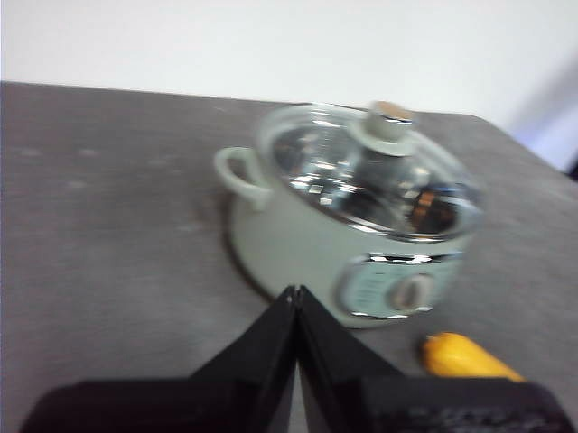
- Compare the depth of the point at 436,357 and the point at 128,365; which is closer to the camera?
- The point at 128,365
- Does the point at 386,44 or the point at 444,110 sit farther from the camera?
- The point at 444,110
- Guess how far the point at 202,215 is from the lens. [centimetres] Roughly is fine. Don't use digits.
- Fifty centimetres
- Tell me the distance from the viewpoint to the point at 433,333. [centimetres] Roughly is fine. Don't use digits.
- Forty-five centimetres
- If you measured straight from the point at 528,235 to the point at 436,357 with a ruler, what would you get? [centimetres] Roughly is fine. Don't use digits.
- Thirty-nine centimetres
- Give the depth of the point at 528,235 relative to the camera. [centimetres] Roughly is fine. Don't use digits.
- Sixty-seven centimetres
